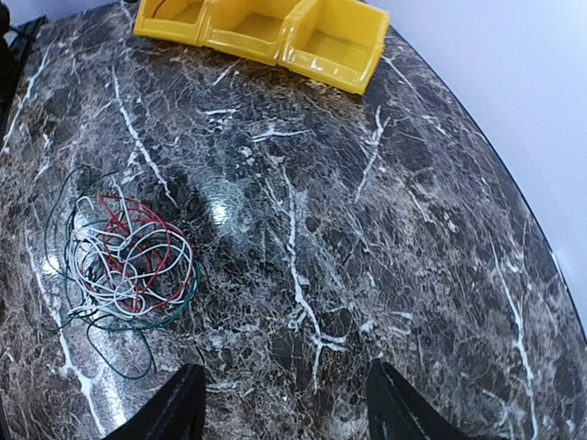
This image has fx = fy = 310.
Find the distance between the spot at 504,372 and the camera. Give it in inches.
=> 10.5 inches
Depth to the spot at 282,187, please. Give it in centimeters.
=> 32.9 centimeters
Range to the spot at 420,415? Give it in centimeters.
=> 6.1 centimeters
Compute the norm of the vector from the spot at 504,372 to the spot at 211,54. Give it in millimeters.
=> 571 millimeters
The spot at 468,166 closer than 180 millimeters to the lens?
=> no
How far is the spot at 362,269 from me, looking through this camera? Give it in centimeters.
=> 30.1 centimeters
